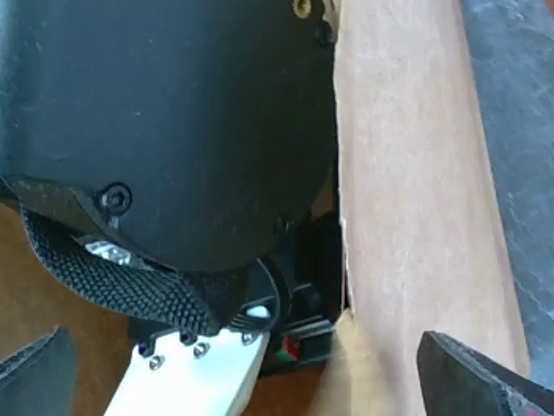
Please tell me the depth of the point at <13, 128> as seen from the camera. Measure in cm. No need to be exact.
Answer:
Close to 8 cm.
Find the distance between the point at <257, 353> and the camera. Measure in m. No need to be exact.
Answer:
0.18 m or so.
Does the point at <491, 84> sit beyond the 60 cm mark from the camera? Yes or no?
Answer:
no
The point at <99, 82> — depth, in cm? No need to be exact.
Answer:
Maybe 9 cm.
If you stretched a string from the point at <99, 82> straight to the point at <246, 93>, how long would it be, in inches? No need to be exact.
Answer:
Roughly 1 in in a straight line.
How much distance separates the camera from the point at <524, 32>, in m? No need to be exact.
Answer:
Somewhere near 0.38 m.
